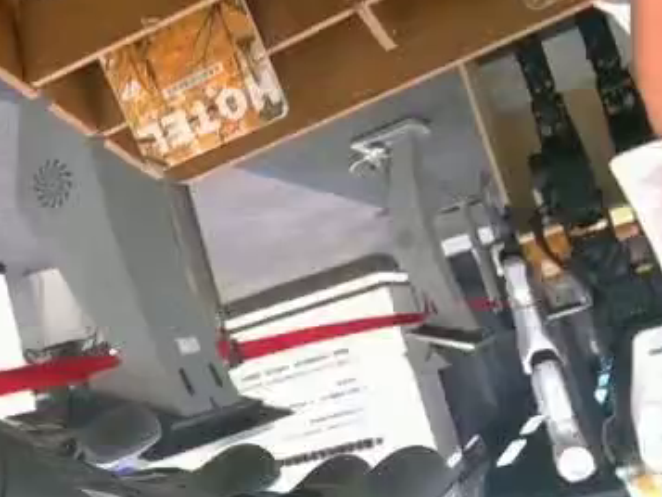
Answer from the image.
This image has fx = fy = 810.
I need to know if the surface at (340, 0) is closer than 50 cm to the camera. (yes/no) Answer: Yes.
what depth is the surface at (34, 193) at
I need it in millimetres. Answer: Roughly 1465 mm from the viewpoint.
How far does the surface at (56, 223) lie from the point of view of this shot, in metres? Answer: Looks like 1.434 m.
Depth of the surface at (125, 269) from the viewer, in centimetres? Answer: 135.6 cm from the camera.
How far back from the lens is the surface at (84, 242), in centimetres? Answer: Roughly 139.9 cm.
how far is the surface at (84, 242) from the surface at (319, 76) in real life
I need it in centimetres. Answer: Around 121.2 cm.
